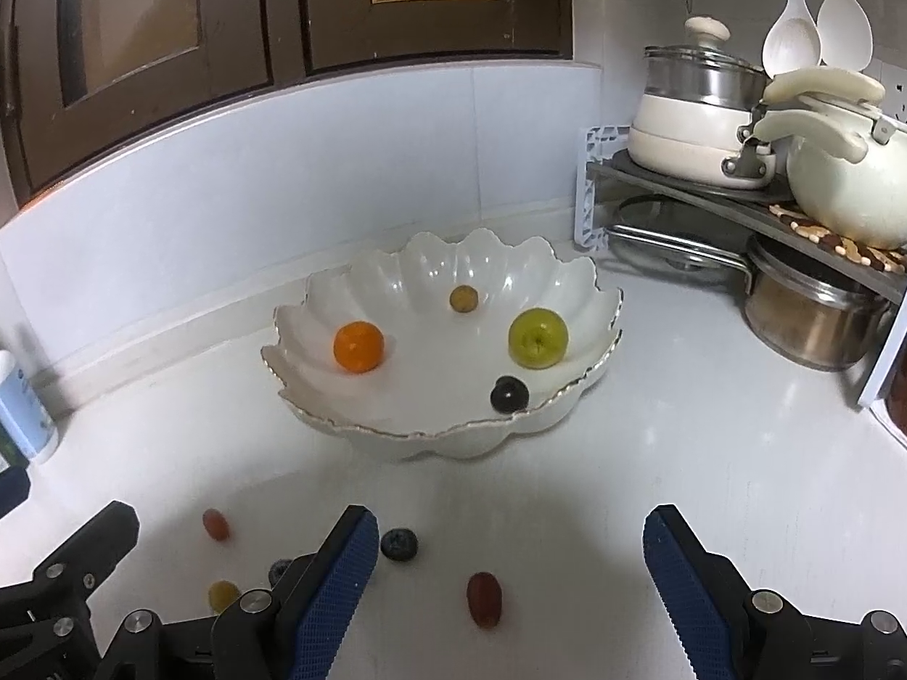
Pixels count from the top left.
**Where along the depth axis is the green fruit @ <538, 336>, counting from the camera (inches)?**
13.5

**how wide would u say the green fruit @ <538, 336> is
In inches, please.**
1.8

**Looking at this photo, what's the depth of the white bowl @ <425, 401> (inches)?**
13.5

